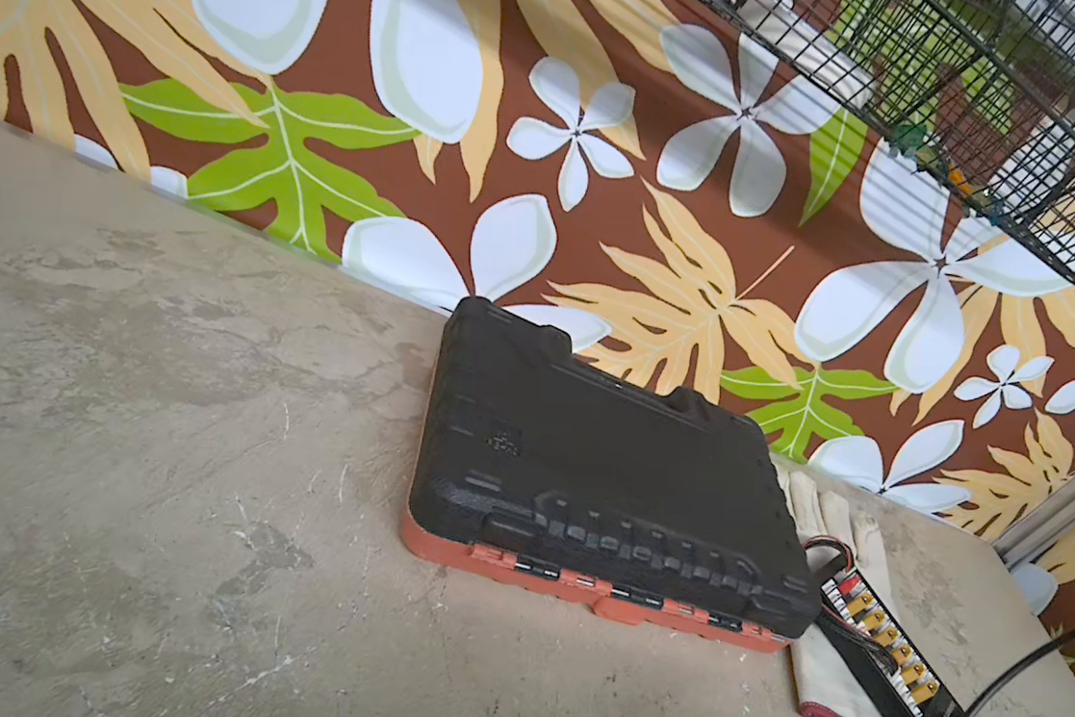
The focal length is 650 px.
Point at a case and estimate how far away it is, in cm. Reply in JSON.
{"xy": [597, 493], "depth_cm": 37.5}
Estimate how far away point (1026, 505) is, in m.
0.823
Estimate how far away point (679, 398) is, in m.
0.499
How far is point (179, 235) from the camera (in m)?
0.427
